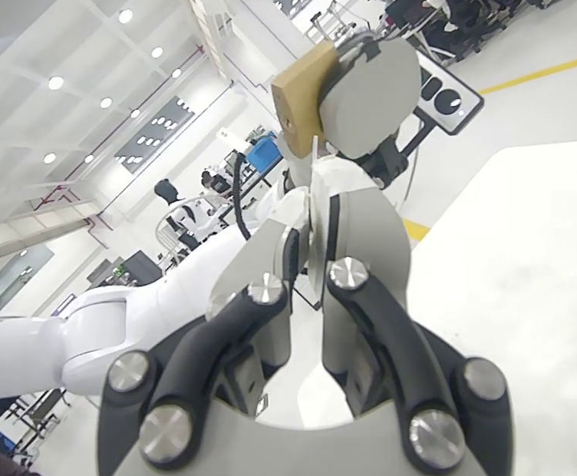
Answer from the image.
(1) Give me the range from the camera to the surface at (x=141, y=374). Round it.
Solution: 0.07m.
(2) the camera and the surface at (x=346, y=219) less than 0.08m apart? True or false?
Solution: False.
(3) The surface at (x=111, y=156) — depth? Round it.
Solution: 6.27m.
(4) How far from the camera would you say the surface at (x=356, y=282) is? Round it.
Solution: 0.09m.
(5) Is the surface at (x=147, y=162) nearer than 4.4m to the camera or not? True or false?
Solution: False.
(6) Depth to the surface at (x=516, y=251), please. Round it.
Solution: 0.49m.
